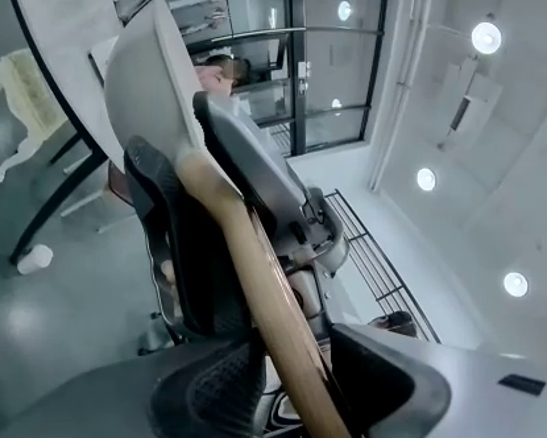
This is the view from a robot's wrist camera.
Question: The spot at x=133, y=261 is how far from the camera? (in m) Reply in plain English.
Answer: Roughly 1.32 m.

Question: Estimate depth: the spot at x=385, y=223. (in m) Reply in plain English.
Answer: The spot at x=385, y=223 sits about 3.78 m away.

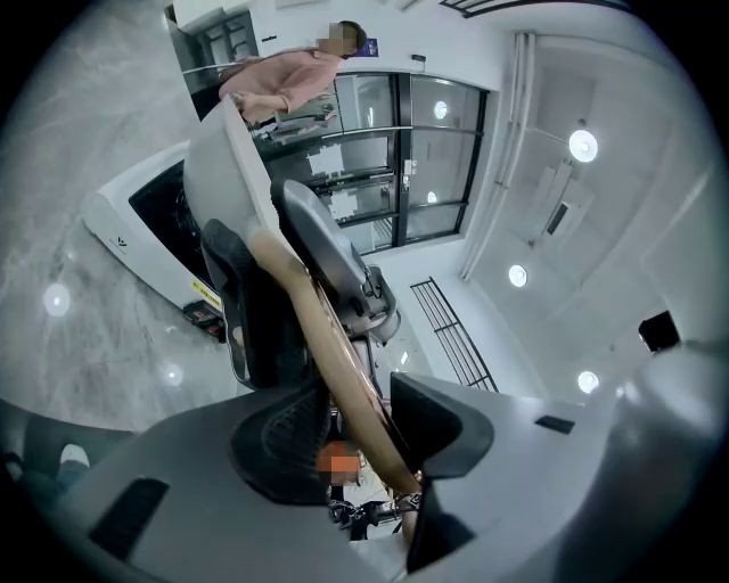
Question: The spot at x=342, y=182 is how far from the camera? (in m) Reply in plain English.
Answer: Roughly 2.52 m.

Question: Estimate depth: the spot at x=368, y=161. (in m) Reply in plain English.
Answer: The spot at x=368, y=161 sits about 2.32 m away.

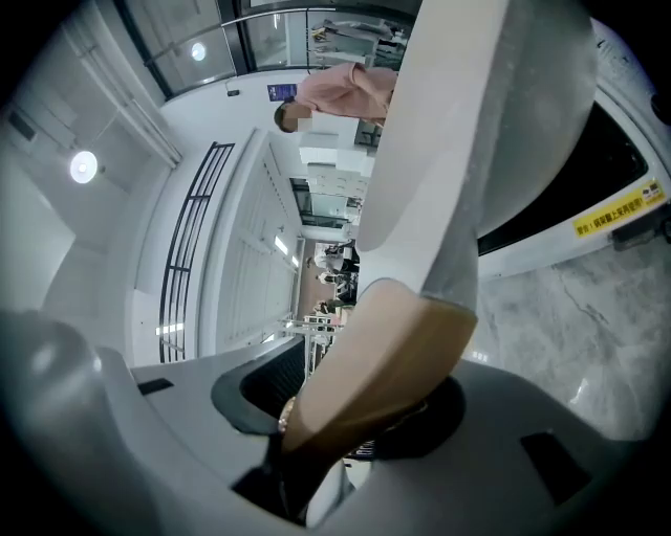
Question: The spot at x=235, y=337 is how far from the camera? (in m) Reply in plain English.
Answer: Roughly 2.25 m.

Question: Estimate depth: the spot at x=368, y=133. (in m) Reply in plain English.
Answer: The spot at x=368, y=133 sits about 2.02 m away.

